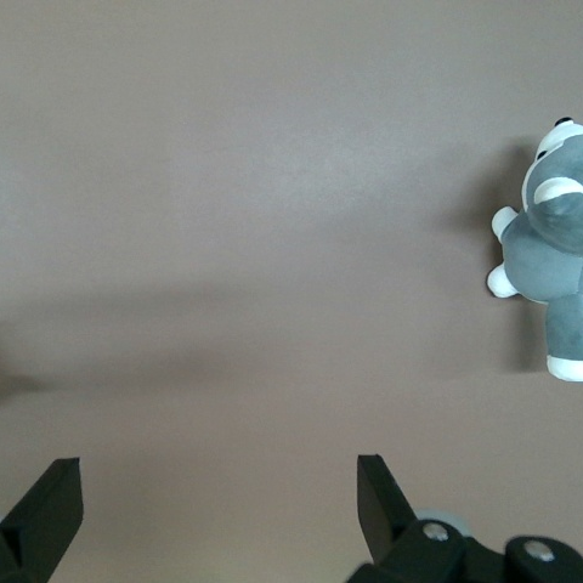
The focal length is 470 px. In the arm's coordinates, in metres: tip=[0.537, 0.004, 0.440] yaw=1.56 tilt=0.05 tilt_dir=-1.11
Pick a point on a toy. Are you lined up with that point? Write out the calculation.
Toy: at (578, 215)
Where the gripper would land: (253, 292)
Offset right in the image ~ 0.311 m
Offset up in the image ~ 0.090 m
Image right, in the arm's axes = (cos(yaw), sin(yaw)) = (cos(1.56), sin(1.56)) = (0.011, 1.000)
Image up, in the arm's axes = (-sin(yaw), cos(yaw)) = (-1.000, 0.011)
Move = offset right * image right + offset up * image up = 0.311 * (0.011, 1.000) + 0.090 * (-1.000, 0.011) = (-0.087, 0.312) m
New position = tip + move = (0.537, 0.004) + (-0.087, 0.312) = (0.450, 0.316) m
Length of the move = sqrt((-0.087)**2 + 0.312**2) = 0.324 m
Lined up (within 0.02 m)? 0.324 >= 0.02, so no
